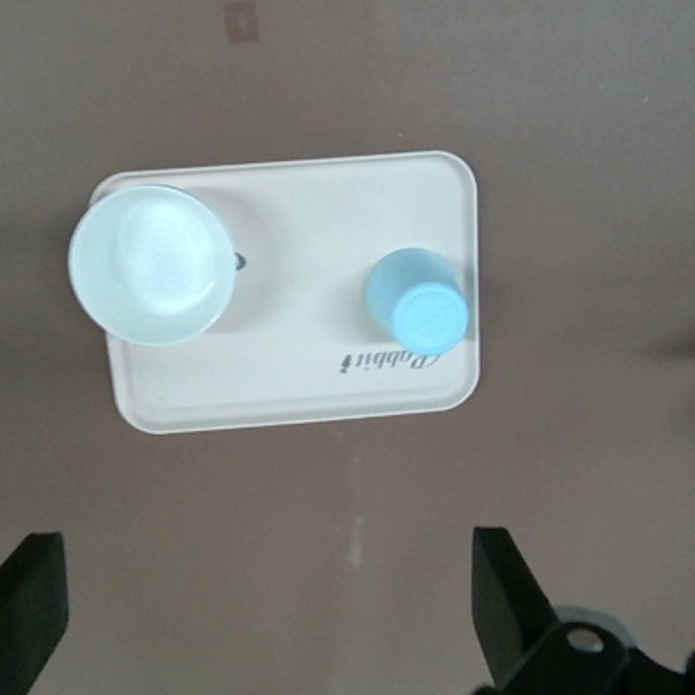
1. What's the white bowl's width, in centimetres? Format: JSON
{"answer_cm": 12.0}
